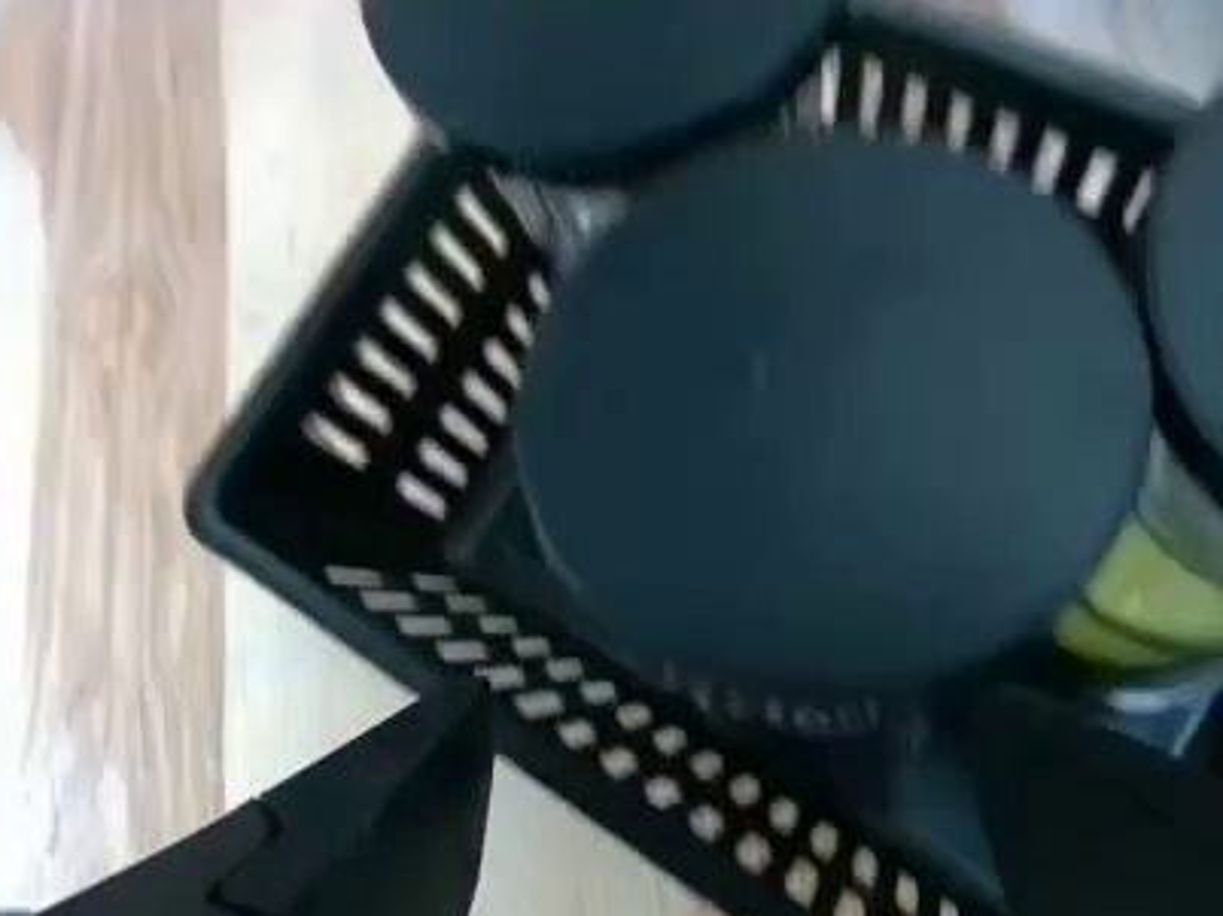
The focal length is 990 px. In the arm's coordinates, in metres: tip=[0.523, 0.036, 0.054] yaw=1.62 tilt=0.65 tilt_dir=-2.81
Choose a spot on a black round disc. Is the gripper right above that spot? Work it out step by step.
Black round disc: pixel (838, 406)
Going straight down, the gripper lands at: (737, 722)
Error right in the image ≈ 0.013 m
Error up in the image ≈ 0.018 m
Image right, in the arm's axes = (cos(yaw), sin(yaw)) = (cos(1.62), sin(1.62)) = (-0.049, 0.999)
Image up, in the arm's axes = (-sin(yaw), cos(yaw)) = (-0.999, -0.049)
Move = error right × image right + error up × image up = 0.013 × (-0.049, 0.999) + 0.018 × (-0.999, -0.049) = (-0.019, 0.012) m
New position = tip + move = (0.523, 0.036) + (-0.019, 0.012) = (0.504, 0.048) m
Distance to move = √((-0.019)² + 0.012²) = 0.022 m
Lined up (within 0.02 m)? 0.022 ≥ 0.02, so no
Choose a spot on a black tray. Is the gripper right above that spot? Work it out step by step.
Black tray: pixel (351, 500)
Going straight down, the gripper lands at: (737, 722)
Error right in the image ≈ -0.062 m
Error up in the image ≈ 0.038 m
Image right, in the arm's axes = (cos(yaw), sin(yaw)) = (cos(1.62), sin(1.62)) = (-0.049, 0.999)
Image up, in the arm's axes = (-sin(yaw), cos(yaw)) = (-0.999, -0.049)
Move = error right × image right + error up × image up = -0.062 × (-0.049, 0.999) + 0.038 × (-0.999, -0.049) = (-0.035, -0.064) m
New position = tip + move = (0.523, 0.036) + (-0.035, -0.064) = (0.488, -0.028) m
Distance to move = √((-0.035)² + (-0.064)²) = 0.073 m
Lined up (within 0.02 m)? 0.073 ≥ 0.02, so no
